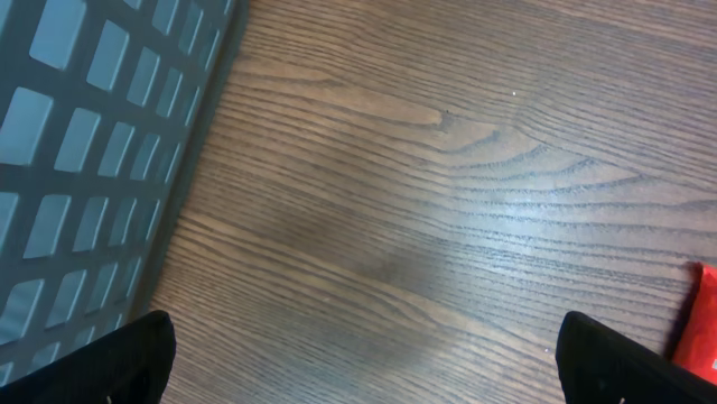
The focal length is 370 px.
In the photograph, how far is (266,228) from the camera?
0.257 metres

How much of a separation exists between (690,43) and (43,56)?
0.342 metres

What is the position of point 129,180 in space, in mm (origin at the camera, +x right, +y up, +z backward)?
(-116, 11, -181)

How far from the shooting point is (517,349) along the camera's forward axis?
0.235m

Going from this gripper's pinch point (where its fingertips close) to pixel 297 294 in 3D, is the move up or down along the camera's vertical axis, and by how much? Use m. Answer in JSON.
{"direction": "down", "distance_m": 0.030}

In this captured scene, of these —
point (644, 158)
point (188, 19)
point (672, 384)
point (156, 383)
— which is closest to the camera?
point (672, 384)

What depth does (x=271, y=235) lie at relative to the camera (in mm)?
256

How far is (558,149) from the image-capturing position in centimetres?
23.8

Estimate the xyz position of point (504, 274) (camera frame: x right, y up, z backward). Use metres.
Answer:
(0.095, -0.047, -0.238)

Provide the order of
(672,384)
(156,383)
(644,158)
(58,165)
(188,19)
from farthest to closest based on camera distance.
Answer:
(644,158) > (188,19) > (58,165) > (156,383) > (672,384)

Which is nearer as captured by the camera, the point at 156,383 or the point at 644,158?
the point at 156,383

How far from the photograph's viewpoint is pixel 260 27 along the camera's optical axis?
0.265m

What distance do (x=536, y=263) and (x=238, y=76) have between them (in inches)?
9.61

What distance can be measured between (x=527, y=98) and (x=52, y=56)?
24.8 centimetres

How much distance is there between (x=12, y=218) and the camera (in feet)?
0.416

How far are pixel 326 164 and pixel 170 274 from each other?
0.139 metres

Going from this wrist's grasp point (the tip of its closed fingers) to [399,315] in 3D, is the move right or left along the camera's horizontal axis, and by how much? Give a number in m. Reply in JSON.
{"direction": "right", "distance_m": 0.027}

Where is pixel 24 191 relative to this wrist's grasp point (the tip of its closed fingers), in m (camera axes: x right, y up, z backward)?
(-0.118, 0.038, -0.032)

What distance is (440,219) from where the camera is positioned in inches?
9.62

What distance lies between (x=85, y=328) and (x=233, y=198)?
0.372ft

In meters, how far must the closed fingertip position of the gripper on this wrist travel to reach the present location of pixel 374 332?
0.160

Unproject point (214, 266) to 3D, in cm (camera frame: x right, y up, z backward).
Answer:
(-10.4, -4.5, -26.0)

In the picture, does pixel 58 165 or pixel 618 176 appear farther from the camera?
pixel 618 176

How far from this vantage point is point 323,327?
0.249 meters

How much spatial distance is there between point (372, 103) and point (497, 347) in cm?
18.3

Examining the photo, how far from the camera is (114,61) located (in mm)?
145

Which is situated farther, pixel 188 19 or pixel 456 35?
pixel 456 35
